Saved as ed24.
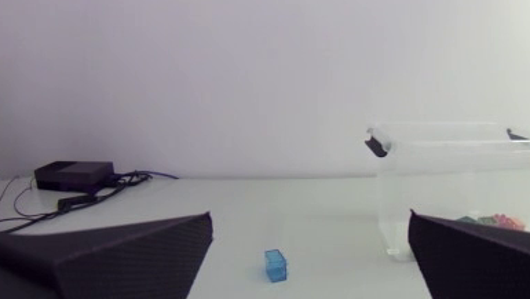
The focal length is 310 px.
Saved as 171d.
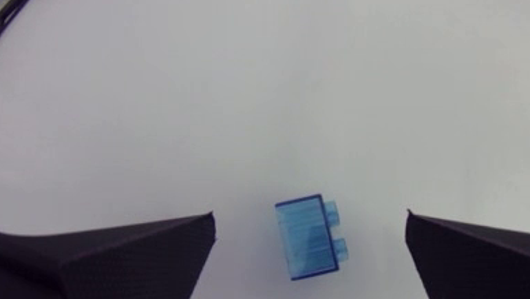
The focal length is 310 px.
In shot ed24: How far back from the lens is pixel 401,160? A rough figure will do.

35 cm

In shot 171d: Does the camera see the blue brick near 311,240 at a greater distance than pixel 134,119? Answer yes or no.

No

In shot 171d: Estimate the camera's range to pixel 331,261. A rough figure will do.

11 cm

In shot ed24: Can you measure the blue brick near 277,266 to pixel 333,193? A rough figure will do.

34 cm

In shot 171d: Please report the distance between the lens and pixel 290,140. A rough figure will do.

16 cm

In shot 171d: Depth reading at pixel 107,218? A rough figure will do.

18 cm

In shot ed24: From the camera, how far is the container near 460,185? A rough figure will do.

35 cm

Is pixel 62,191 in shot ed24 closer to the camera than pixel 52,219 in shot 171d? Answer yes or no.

No

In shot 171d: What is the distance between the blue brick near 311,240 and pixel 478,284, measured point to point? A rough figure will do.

7 cm

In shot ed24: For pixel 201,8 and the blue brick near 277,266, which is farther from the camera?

Pixel 201,8

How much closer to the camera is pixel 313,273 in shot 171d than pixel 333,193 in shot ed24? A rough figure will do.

57 cm

